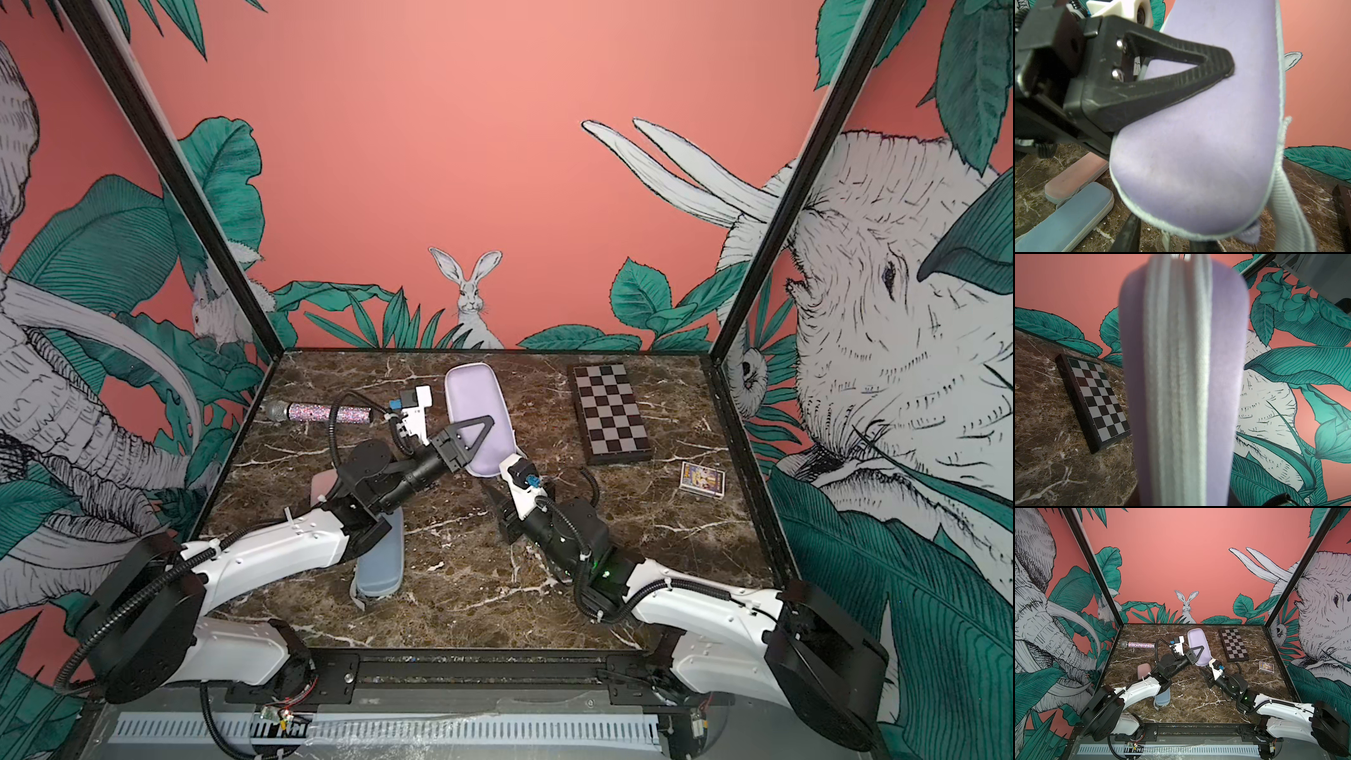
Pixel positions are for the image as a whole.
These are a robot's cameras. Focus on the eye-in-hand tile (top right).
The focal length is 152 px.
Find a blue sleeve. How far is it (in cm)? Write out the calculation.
Location: (1065, 222)
Endpoints: (1047, 217), (1073, 249)
Span in pixels = sqrt((1073 - 1047)^2 + (249 - 217)^2) = 41 px
Physical span ≈ 7.4 cm
Depth = focal length * physical span / span in pixels = 152 * 7.4 / 41 = 27.4 cm
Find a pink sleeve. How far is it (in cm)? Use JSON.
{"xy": [1078, 173], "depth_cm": 36.8}
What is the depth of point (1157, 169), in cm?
6.7
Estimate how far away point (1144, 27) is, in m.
0.092
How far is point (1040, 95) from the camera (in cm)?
6.3
